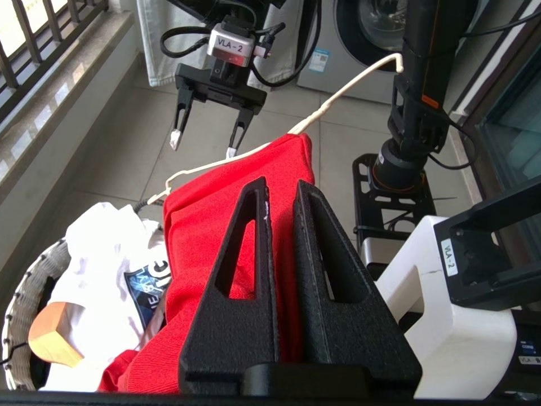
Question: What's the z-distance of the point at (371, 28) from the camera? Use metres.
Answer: 1.520 m

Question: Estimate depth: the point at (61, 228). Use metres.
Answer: 1.093 m

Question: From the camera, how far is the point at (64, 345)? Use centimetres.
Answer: 57.6 cm

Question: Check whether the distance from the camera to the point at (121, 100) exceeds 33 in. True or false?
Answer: true

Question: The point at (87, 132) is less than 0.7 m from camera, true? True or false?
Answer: false

